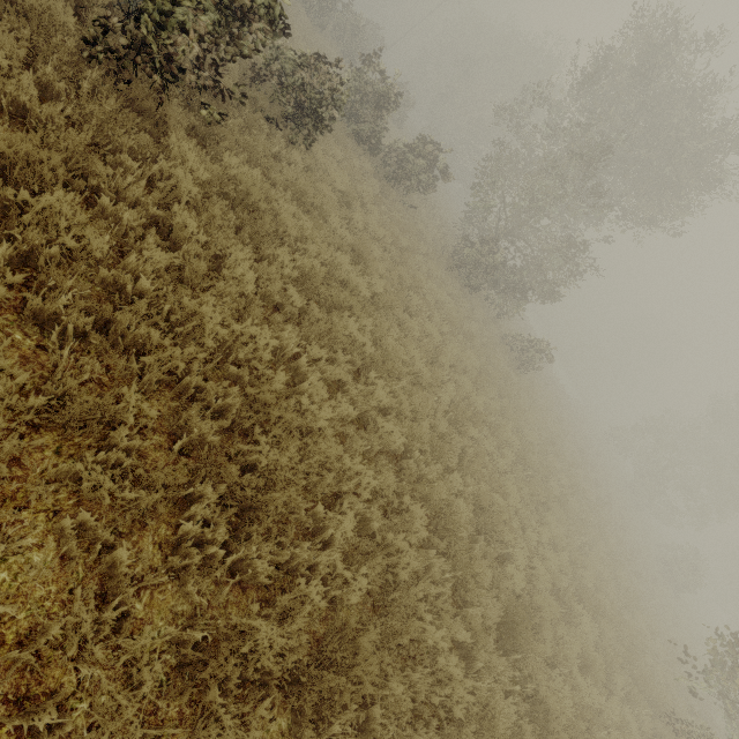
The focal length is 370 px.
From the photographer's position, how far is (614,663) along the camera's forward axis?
9172mm

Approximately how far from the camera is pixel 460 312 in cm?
1482

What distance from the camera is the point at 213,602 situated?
3.30 m

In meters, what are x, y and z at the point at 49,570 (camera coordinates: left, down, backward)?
(2.25, 1.41, -2.59)

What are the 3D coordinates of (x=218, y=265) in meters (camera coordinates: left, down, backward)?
(2.22, -1.54, -5.43)

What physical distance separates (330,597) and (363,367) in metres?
4.23

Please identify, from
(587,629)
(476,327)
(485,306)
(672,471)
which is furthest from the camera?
(672,471)

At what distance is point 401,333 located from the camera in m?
9.33

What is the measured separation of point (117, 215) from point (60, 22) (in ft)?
8.85

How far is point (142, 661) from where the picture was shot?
2555 mm

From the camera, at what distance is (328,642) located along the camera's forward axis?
3771 millimetres

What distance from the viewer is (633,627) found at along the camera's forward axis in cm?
1211

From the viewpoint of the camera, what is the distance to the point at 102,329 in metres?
3.71

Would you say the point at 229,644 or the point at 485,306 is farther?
the point at 485,306

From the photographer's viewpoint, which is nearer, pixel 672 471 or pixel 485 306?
pixel 485 306

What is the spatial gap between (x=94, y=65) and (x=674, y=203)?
2192 centimetres

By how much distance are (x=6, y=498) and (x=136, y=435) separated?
2.90 ft

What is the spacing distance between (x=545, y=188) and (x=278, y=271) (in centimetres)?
1513

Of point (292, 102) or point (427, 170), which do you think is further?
point (427, 170)

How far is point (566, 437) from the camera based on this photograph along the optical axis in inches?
915

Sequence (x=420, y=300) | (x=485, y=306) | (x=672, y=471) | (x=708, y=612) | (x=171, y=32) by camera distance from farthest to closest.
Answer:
(x=708, y=612) > (x=672, y=471) > (x=485, y=306) > (x=420, y=300) > (x=171, y=32)
